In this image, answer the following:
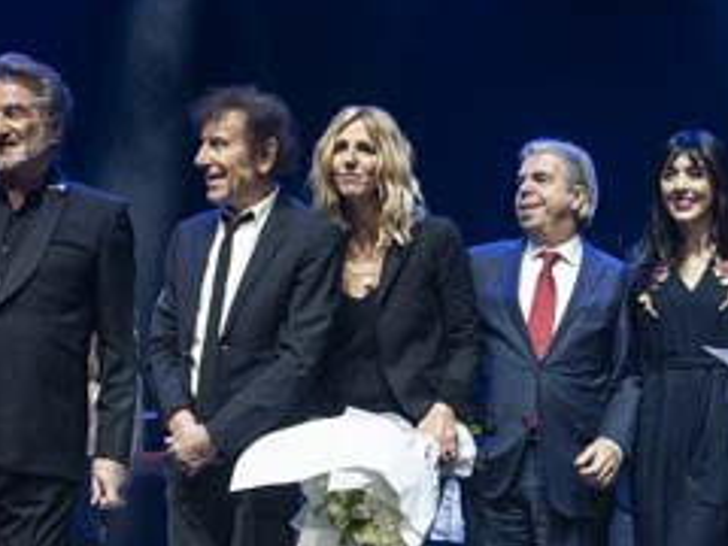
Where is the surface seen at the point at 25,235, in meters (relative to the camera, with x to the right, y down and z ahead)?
(-0.78, -0.09, 4.33)

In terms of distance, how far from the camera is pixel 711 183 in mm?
4446

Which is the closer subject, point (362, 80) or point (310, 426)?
point (310, 426)

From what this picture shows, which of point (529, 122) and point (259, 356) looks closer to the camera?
point (259, 356)

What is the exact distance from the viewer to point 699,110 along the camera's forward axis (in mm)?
8811

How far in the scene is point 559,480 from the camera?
4393 mm

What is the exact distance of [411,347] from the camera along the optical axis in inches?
173

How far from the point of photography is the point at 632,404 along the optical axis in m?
4.49

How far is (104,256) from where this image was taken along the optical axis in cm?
436

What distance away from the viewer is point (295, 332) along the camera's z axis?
14.1ft

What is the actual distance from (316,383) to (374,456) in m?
0.37

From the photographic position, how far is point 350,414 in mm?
4191

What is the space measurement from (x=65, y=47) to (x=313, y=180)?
4.57m

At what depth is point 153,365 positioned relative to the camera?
4.53 m

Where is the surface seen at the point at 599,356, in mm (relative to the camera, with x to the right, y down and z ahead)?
(578, 205, 4526)

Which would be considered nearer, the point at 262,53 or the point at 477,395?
the point at 477,395

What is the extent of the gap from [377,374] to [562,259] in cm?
59

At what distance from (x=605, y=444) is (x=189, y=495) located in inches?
38.9

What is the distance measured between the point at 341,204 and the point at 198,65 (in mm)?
4484

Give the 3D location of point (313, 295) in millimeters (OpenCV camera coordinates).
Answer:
(-116, 54, 4314)

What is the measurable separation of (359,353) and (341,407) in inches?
5.6
